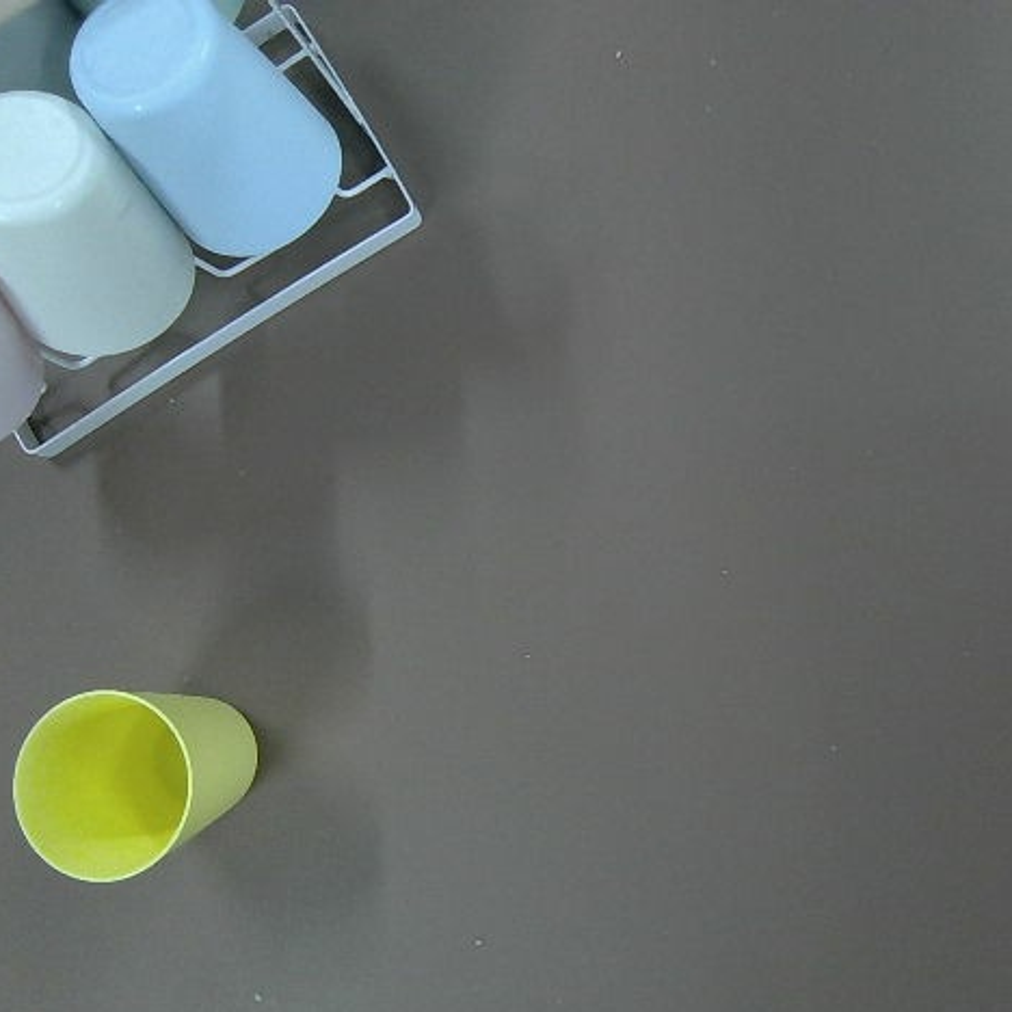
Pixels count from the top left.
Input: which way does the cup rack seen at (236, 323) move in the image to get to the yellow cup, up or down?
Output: down
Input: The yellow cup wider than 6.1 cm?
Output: yep
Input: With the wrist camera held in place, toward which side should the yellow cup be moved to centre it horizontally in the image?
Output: right
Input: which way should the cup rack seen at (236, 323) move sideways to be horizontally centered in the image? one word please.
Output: right
